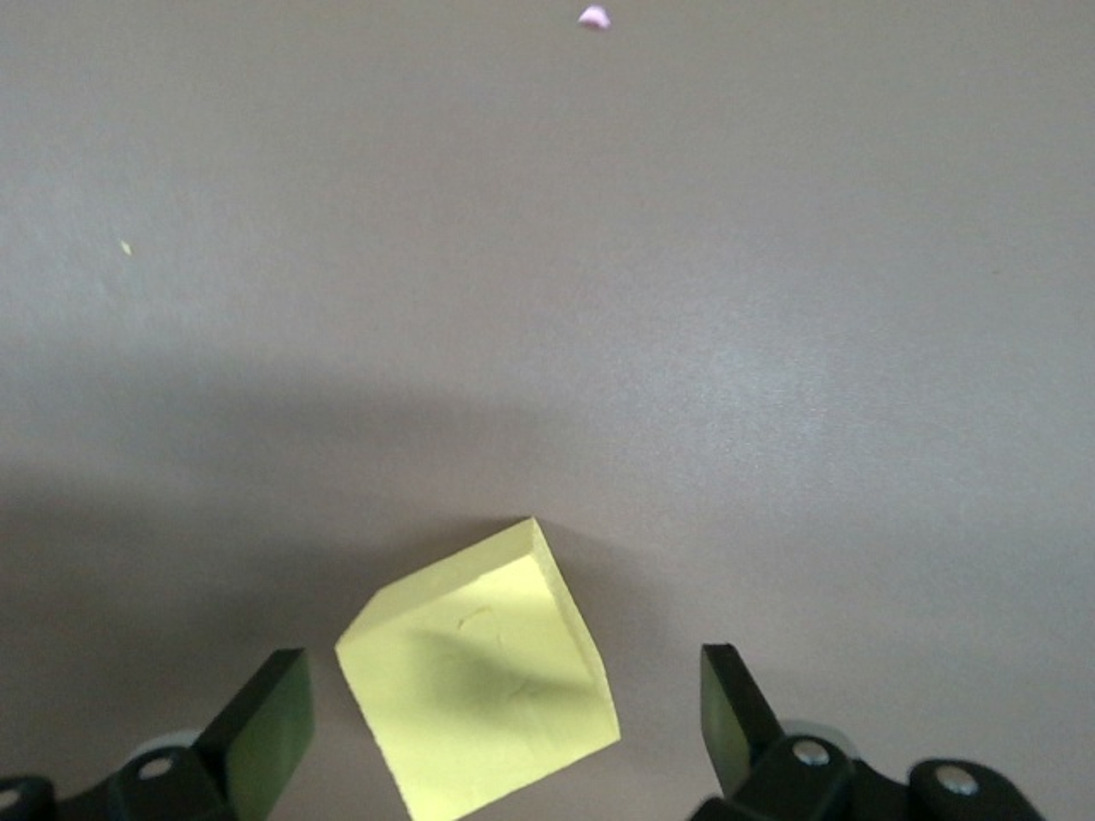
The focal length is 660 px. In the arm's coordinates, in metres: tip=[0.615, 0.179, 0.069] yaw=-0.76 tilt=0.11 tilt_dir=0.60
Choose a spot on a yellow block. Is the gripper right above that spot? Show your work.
Yellow block: at (481, 683)
Spot straight below the gripper: (510, 627)
Gap right in the image: about -0.008 m
Gap up in the image: about -0.016 m
Image right, in the arm's axes = (cos(yaw), sin(yaw)) = (cos(-0.76), sin(-0.76)) = (0.725, -0.689)
Image up, in the arm's axes = (-sin(yaw), cos(yaw)) = (0.689, 0.725)
Move = gap right * image right + gap up * image up = -0.008 * (0.725, -0.689) + (-0.016) * (0.689, 0.725) = (-0.017, -0.006) m
Goal = tip + move = (0.615, 0.179) + (-0.017, -0.006) = (0.598, 0.173) m
Distance to move = sqrt((-0.017)^2 + (-0.006)^2) = 0.018 m
Lined up (within 0.02 m)? 0.018 < 0.02, so yes
